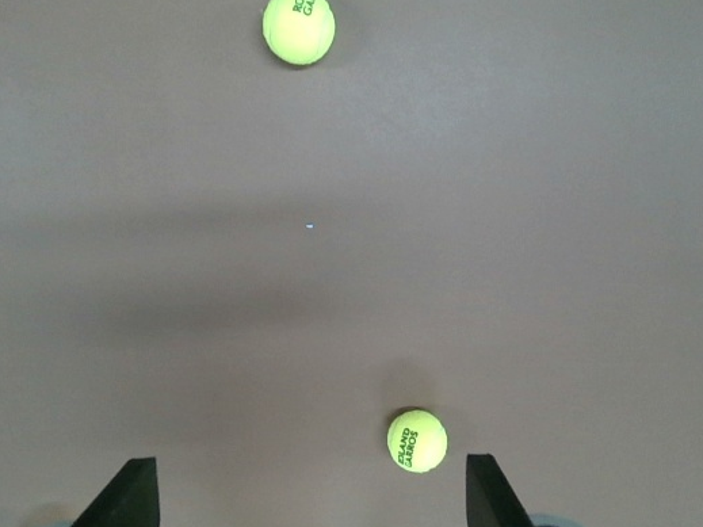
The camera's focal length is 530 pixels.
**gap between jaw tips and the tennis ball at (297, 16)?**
42.9 cm.

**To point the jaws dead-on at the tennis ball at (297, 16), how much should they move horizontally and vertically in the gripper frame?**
3.1 cm left, then 25.5 cm up.

